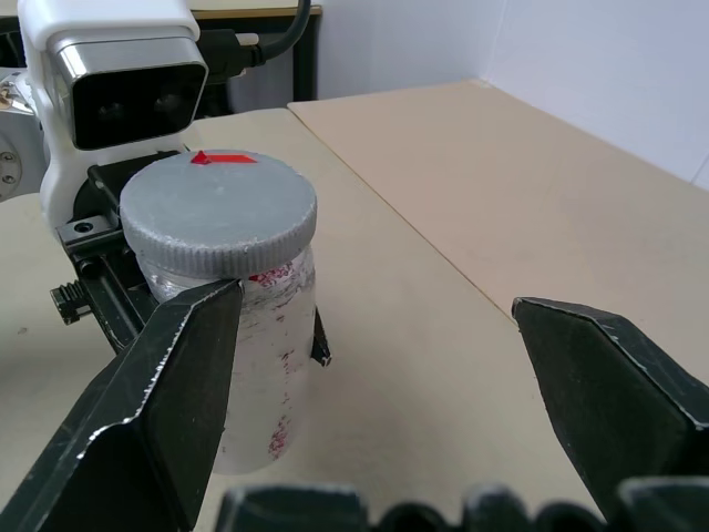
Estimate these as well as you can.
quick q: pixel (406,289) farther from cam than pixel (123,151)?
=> yes
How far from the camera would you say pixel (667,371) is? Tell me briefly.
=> Roughly 6.3cm from the viewpoint.
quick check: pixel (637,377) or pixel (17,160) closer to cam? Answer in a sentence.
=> Pixel (637,377) is closest.
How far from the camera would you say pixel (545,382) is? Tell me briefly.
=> About 8.9cm from the camera.
